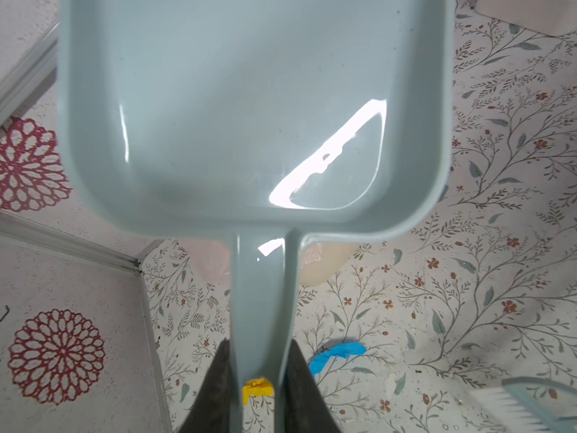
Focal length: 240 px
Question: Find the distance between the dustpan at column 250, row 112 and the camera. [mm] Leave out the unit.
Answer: 89

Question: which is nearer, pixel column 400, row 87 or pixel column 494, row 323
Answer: pixel column 400, row 87

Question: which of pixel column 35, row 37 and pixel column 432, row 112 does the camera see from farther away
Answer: pixel column 35, row 37

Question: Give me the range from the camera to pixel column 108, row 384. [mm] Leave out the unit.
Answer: 462

